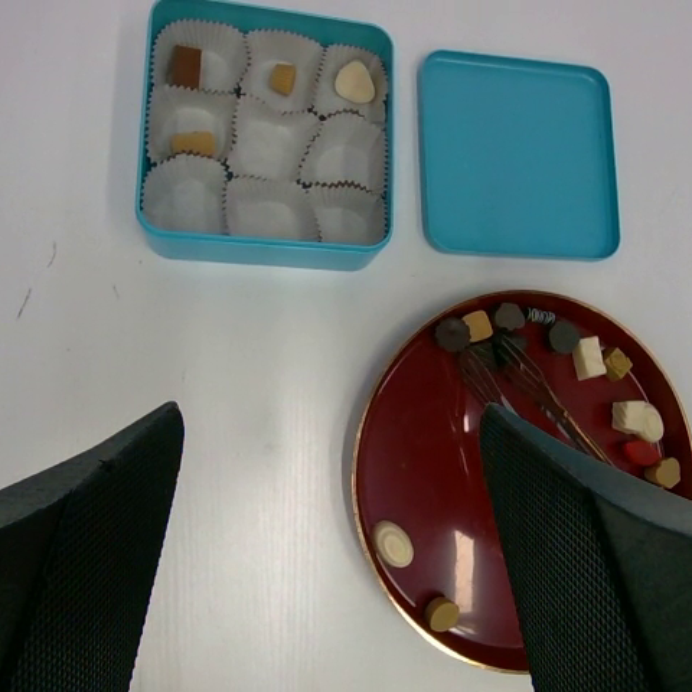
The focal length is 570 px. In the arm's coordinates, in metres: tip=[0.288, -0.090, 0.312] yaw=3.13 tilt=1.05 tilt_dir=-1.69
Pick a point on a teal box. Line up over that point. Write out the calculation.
Teal box: at (173, 244)
Spot straight below the gripper: (260, 433)
Offset right in the picture ≈ -0.069 m
Offset up in the picture ≈ 0.133 m
Picture right, in the arm's axes = (cos(yaw), sin(yaw)) = (cos(3.13), sin(3.13)) = (-1.000, 0.012)
Picture up, in the arm's axes = (-sin(yaw), cos(yaw)) = (-0.012, -1.000)
Move = offset right · picture right + offset up · picture up = -0.069 · (-1.000, 0.012) + 0.133 · (-0.012, -1.000) = (0.067, -0.134) m
Target = tip + move = (0.288, -0.090) + (0.067, -0.134) = (0.355, -0.224) m
Distance to move = √(0.067² + (-0.134)²) = 0.150 m
Lined up before moving (within 0.02 m)? 0.150 ≥ 0.02, so no
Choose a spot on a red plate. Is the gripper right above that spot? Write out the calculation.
Red plate: at (417, 479)
Spot straight below the gripper: (260, 433)
Offset right in the picture ≈ 0.124 m
Offset up in the picture ≈ -0.036 m
Picture right, in the arm's axes = (cos(yaw), sin(yaw)) = (cos(3.13), sin(3.13)) = (-1.000, 0.012)
Picture up, in the arm's axes = (-sin(yaw), cos(yaw)) = (-0.012, -1.000)
Move = offset right · picture right + offset up · picture up = 0.124 · (-1.000, 0.012) + (-0.036) · (-0.012, -1.000) = (-0.124, 0.037) m
Target = tip + move = (0.288, -0.090) + (-0.124, 0.037) = (0.164, -0.053) m
Distance to move = √((-0.124)² + 0.037²) = 0.129 m
Lined up (within 0.02 m)? 0.129 ≥ 0.02, so no
